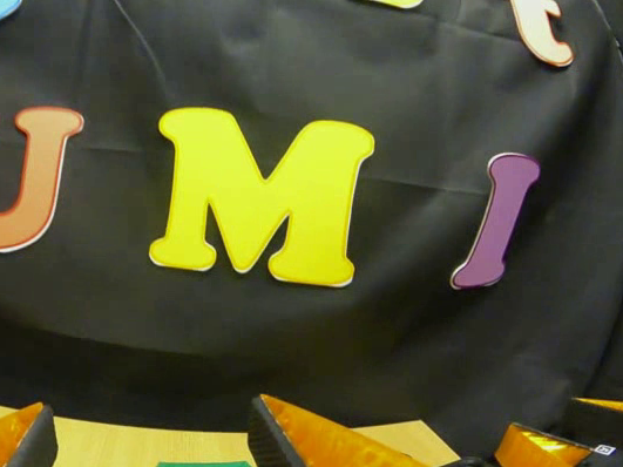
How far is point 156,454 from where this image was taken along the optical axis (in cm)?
45.6

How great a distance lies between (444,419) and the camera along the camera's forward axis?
725 millimetres

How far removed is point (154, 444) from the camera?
1.566 feet

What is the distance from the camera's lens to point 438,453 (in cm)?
64.6

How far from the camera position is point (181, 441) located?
0.501 m

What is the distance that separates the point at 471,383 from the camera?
72.1 cm
